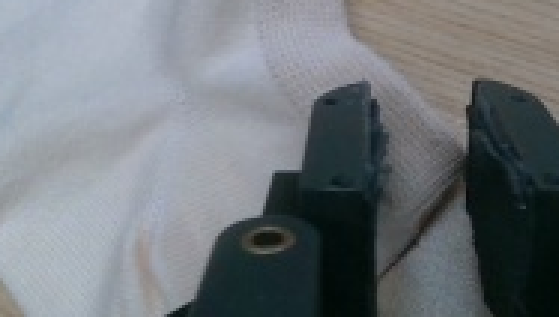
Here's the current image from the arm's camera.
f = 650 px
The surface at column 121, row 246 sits 12 cm from the camera.
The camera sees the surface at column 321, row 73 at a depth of 11 cm.
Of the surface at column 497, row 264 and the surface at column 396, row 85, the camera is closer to the surface at column 497, row 264.
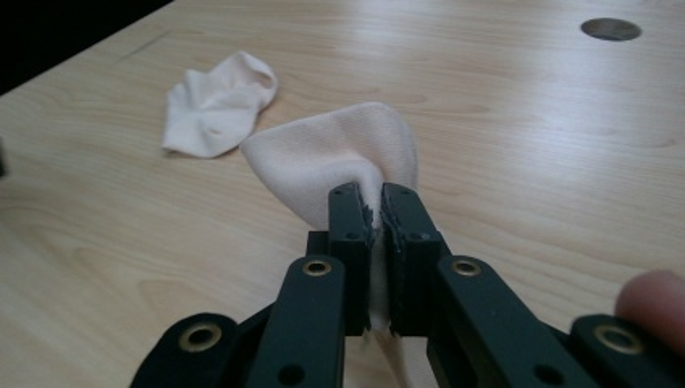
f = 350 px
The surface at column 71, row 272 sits 21 cm from the camera.
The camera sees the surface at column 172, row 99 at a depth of 31 cm.
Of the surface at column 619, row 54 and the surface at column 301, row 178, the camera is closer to the surface at column 301, row 178.
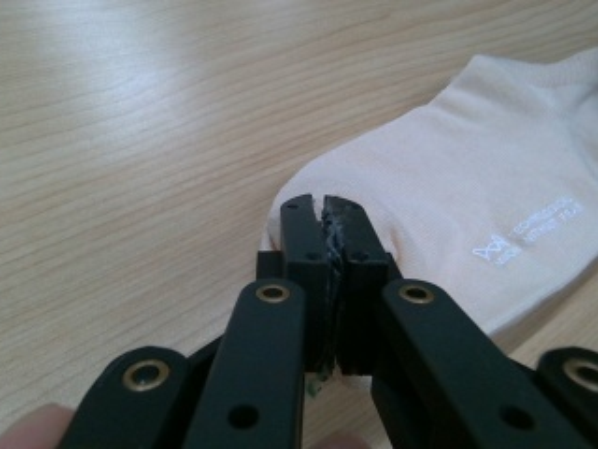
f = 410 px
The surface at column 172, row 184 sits 15 cm from the camera.
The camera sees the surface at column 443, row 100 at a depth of 19 cm.
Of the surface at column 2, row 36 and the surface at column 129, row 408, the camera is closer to the surface at column 129, row 408.
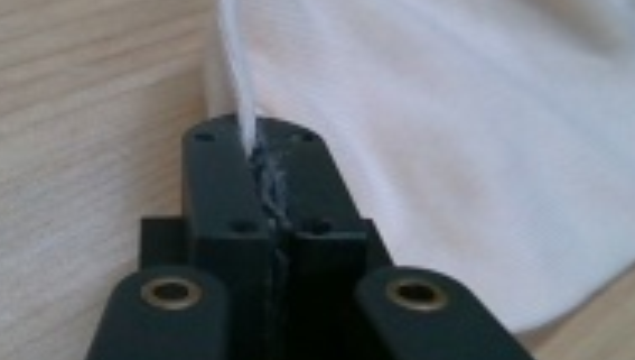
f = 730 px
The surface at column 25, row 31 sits 12 cm from the camera.
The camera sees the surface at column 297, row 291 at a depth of 8 cm.
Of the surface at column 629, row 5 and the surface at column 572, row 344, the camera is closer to the surface at column 572, row 344.
